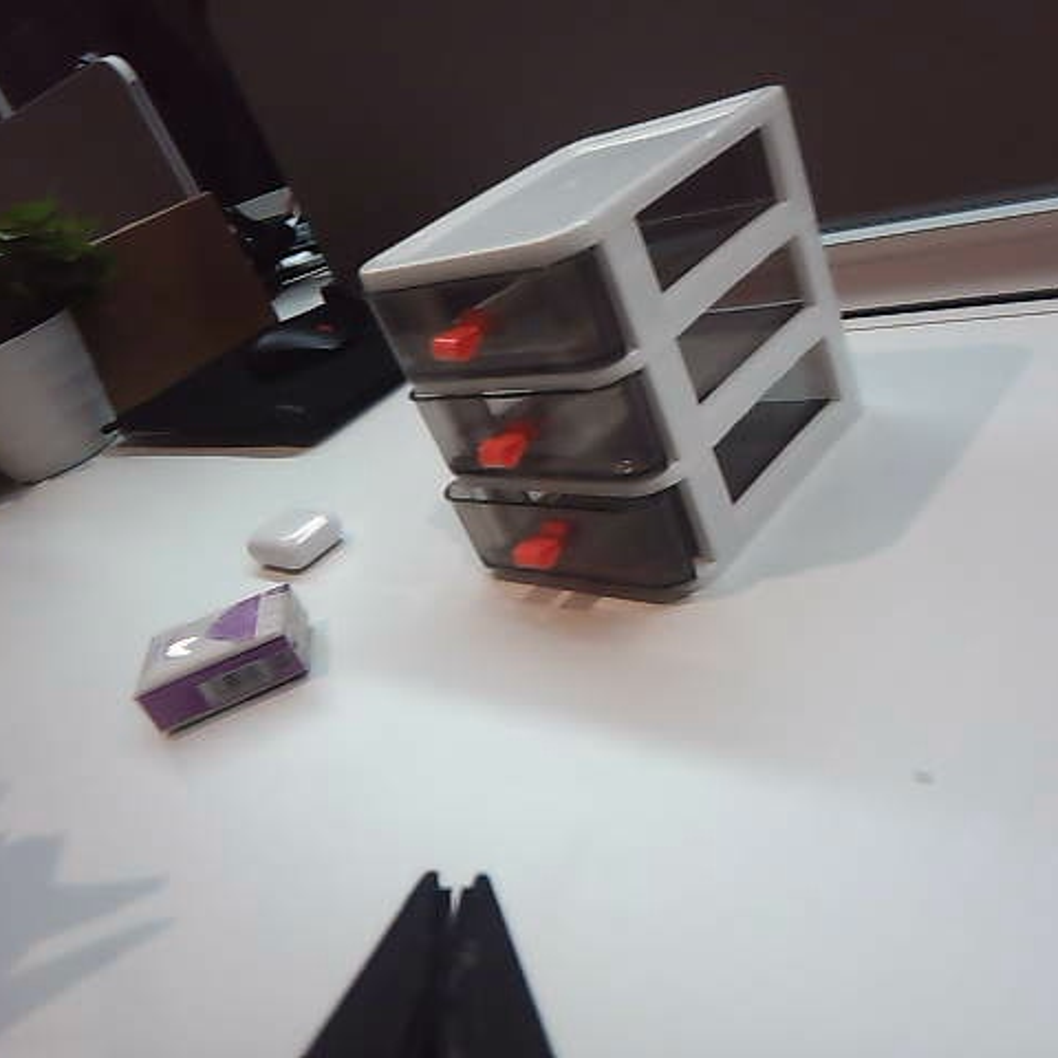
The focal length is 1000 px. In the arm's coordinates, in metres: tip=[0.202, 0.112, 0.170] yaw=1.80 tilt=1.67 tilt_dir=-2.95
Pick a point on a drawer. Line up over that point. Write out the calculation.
Drawer: at (600, 541)
Going straight down, the gripper lands: below the picture
Error right in the picture ≈ -0.012 m
Error up in the picture ≈ 0.305 m
Picture right, in the arm's axes = (cos(yaw), sin(yaw)) = (cos(1.80), sin(1.80)) = (-0.227, 0.974)
Picture up, in the arm's axes = (-sin(yaw), cos(yaw)) = (-0.974, -0.227)
Move = error right * picture right + error up * picture up = -0.012 * (-0.227, 0.974) + 0.305 * (-0.974, -0.227) = (-0.294, -0.081) m
Goal = tip + move = (0.202, 0.112) + (-0.294, -0.081) = (-0.092, 0.031) m
Length of the move = sqrt((-0.294)^2 + (-0.081)^2) = 0.305 m
Lined up to begin with (within 0.02 m)? 0.305 >= 0.02, so no
